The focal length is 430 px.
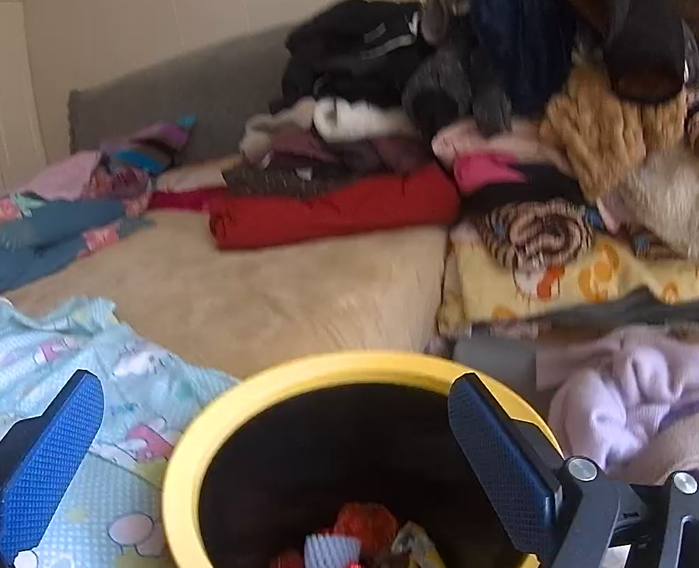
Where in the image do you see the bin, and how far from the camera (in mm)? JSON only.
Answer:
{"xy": [178, 506], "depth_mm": 224}

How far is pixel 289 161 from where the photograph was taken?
0.918 metres

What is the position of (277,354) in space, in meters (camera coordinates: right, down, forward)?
(-0.080, 0.081, 0.481)

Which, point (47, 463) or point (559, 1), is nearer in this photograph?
point (47, 463)

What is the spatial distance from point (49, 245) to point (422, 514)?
3.380ft

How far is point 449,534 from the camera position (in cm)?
37.8

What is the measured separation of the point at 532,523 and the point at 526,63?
30.45 inches

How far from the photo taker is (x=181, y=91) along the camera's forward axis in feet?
5.290

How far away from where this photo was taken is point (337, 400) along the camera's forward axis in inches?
14.59

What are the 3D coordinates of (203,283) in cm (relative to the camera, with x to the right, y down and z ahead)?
(-25.0, 0.1, 70.6)

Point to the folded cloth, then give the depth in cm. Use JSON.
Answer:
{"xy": [335, 213], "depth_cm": 83.5}

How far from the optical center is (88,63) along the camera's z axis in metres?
1.997

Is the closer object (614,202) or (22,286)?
(614,202)

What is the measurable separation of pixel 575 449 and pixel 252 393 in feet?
1.168

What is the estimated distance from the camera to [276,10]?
152.4cm

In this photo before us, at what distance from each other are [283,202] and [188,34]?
147.7 centimetres

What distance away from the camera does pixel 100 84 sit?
2019mm

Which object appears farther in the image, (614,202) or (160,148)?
(160,148)

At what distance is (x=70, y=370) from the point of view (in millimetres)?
406
